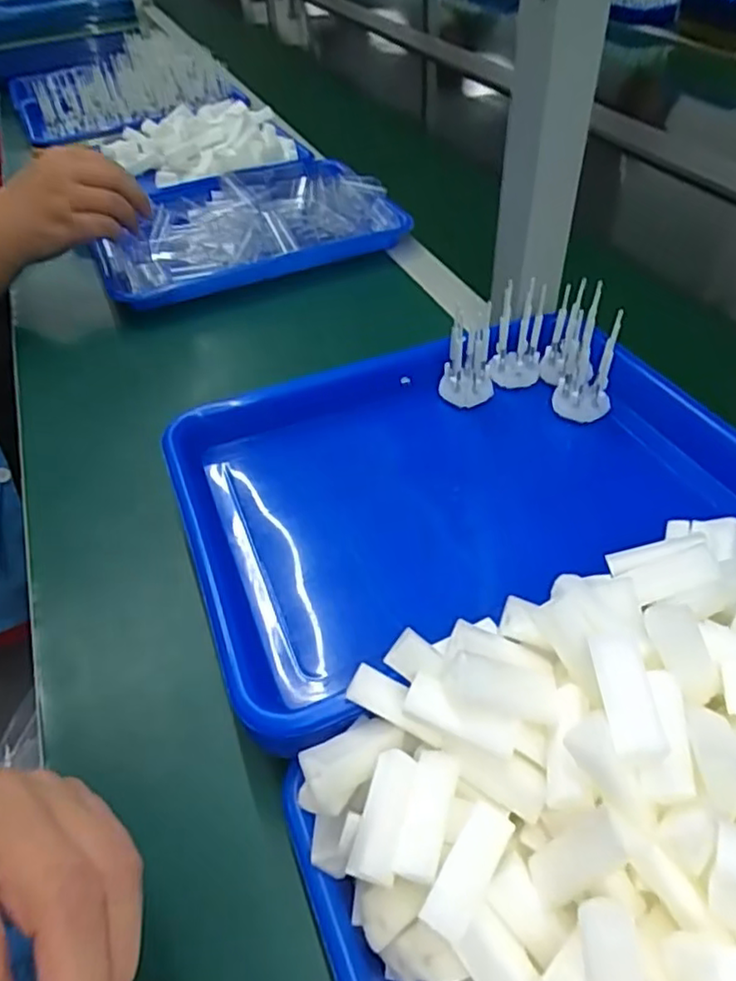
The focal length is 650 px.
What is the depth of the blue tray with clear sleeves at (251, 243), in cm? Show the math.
Opposite edges: (98, 267), (386, 192)
Actual size ≈ 35.0 cm
Size in pixels = √((386 - 98)² + (267 - 192)²) = 298 px
Depth = focal length · actual size / size in pixels = 650 · 35.0 / 298 = 76.3 cm
